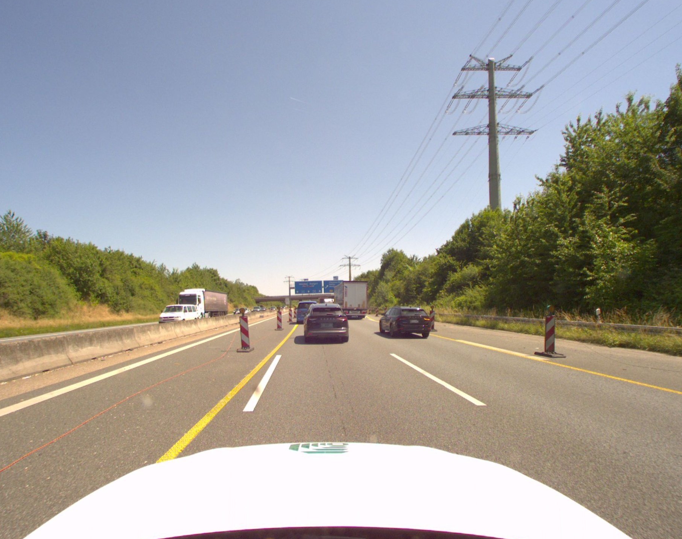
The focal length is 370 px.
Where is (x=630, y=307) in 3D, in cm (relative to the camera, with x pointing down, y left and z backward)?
(174, -1273, -1723)

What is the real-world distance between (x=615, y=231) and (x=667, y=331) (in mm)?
7075

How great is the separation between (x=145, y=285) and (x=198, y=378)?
68.9 meters

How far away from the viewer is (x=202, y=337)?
57.4ft

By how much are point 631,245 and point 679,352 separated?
837 cm

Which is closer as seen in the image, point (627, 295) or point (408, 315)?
point (408, 315)

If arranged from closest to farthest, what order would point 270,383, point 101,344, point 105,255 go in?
1. point 270,383
2. point 101,344
3. point 105,255

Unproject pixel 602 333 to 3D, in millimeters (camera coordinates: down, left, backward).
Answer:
(2453, -9767, -14467)

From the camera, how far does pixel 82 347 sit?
9909 millimetres

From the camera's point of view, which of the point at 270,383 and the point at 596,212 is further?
the point at 596,212

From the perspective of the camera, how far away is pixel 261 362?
9535 mm

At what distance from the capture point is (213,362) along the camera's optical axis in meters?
9.69

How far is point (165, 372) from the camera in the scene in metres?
8.09

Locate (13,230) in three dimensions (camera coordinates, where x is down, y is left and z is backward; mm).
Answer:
(-4919, 41811, -44094)

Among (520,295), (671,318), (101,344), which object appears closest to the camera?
(101,344)

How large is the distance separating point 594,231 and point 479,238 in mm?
26090

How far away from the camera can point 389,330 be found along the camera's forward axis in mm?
18001

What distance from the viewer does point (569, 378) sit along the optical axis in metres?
7.75

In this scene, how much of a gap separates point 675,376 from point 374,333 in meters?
12.7

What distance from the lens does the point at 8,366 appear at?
7277 millimetres

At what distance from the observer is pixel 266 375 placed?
7813 mm

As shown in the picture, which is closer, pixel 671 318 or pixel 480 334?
pixel 671 318

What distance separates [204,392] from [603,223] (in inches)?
777
